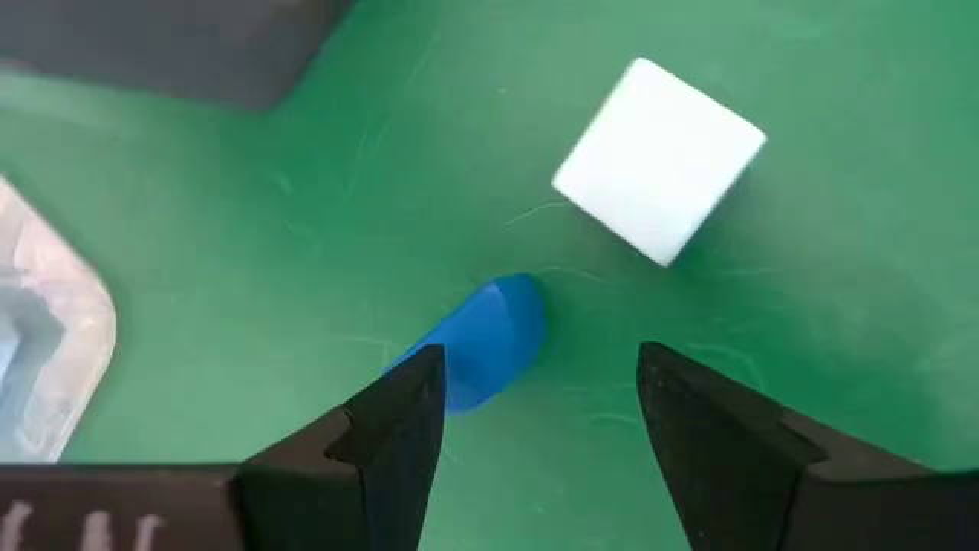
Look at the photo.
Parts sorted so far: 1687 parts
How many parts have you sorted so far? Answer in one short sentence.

I have sorted 1687 parts so far.

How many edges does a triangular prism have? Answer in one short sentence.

A triangular prism has nine edges.

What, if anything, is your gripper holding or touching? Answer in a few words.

Nothing clearly held; jaws are open.

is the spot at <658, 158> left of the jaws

Nope.

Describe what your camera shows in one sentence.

Two dark gripper jaws are open over a scuffed green surface with a blue block and a white block on it, while parts of a clear container and a dark object show at the left side.

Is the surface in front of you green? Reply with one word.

Yes

